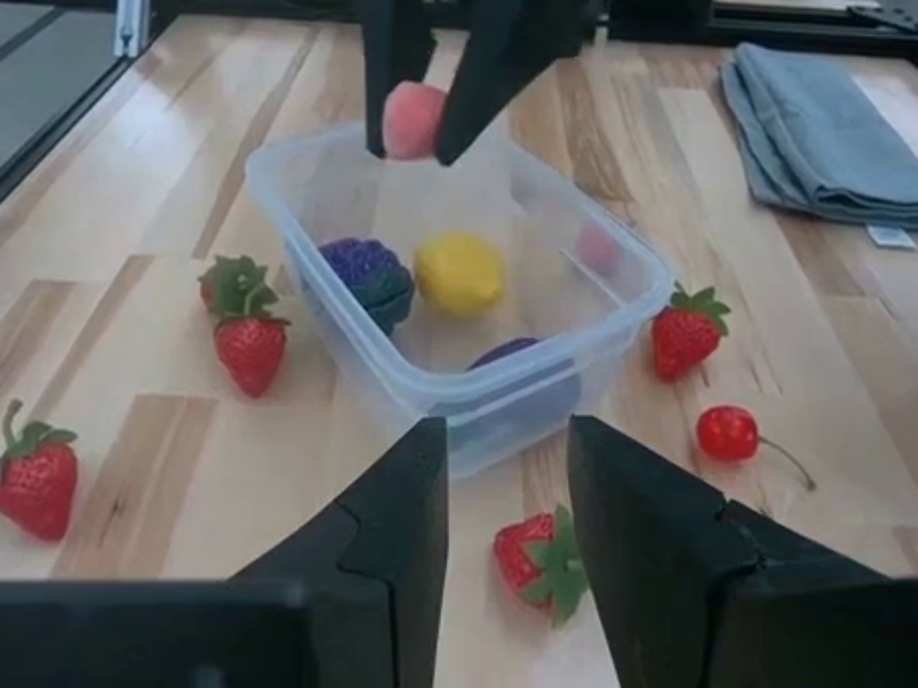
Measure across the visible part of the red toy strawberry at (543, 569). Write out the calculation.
Real size ≈ 3.5 cm
Opposite edges: (527, 521), (561, 621)
Apparent size = √((561 − 527)² + (621 − 521)²) = 106 px
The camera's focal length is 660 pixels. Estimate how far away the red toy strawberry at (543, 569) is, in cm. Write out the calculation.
Distance from the camera = focal length × real size / apparent size = 660 × 3.5 / 106 = 21.8 cm
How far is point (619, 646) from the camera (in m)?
0.08
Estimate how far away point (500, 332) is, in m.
0.34
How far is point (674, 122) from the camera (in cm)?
52.3
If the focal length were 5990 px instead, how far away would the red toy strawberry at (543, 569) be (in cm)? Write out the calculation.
Distance from the camera = focal length × real size / apparent size = 5990 × 3.5 / 106 = 197.8 cm
